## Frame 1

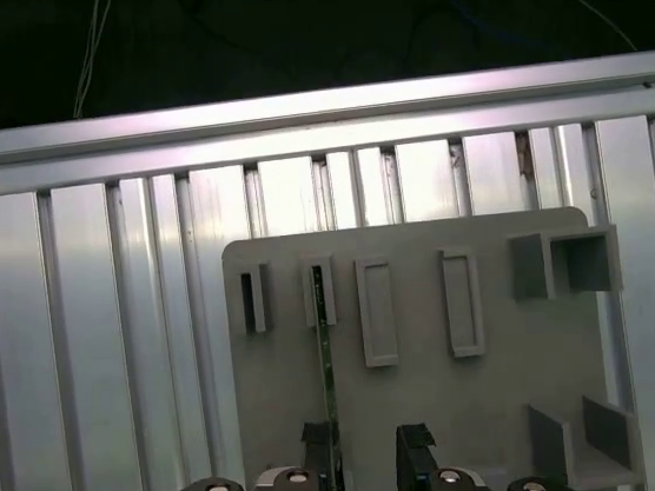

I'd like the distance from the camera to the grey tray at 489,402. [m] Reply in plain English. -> That's 0.254 m.
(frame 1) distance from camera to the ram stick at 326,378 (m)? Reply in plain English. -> 0.248 m or so.
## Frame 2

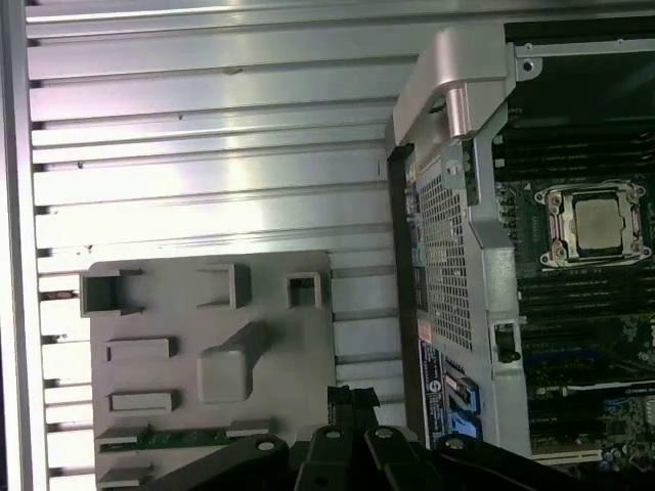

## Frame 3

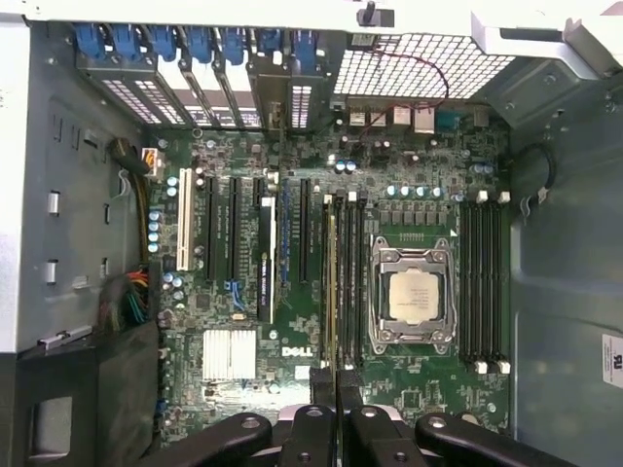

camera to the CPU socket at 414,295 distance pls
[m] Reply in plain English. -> It's about 0.336 m away.
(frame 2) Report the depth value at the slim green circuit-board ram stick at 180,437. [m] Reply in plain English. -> That's 0.350 m.
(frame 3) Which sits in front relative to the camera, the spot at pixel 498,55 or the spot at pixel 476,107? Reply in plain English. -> The spot at pixel 498,55.
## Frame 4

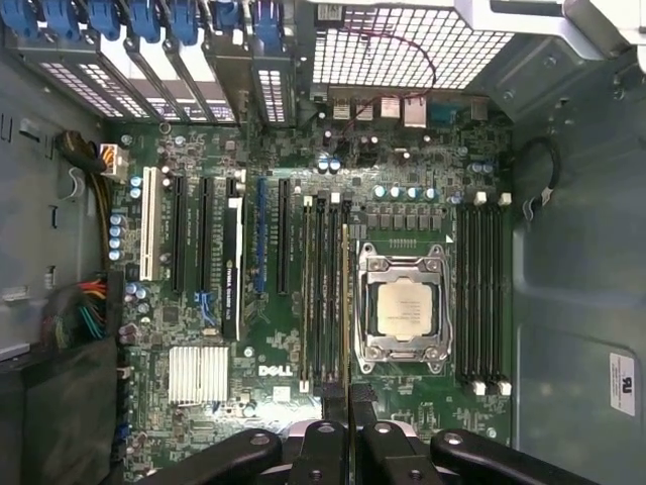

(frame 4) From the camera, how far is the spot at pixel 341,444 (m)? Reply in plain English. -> Around 0.108 m.
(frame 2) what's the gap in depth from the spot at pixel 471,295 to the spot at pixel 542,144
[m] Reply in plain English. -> Around 0.136 m deeper.
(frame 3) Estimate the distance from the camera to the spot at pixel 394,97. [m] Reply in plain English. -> The depth is 0.312 m.
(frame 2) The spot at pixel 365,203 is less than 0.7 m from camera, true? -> Yes.
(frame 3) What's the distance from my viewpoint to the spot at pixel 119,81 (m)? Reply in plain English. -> The spot at pixel 119,81 sits about 0.244 m away.
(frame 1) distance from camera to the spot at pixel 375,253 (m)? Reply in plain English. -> It's about 0.259 m away.
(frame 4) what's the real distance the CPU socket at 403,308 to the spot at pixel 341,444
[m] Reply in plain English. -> About 0.213 m.
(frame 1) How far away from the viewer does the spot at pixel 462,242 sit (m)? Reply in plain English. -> Looks like 0.260 m.
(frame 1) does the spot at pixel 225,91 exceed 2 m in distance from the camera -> No.
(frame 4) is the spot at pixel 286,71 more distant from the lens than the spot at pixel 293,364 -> No.
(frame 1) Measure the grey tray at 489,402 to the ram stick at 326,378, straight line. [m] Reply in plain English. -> Somewhere around 0.092 m.
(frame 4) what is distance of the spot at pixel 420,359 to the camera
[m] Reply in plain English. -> The camera is 0.316 m from the spot at pixel 420,359.
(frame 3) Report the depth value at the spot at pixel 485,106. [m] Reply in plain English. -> Its depth is about 0.323 m.
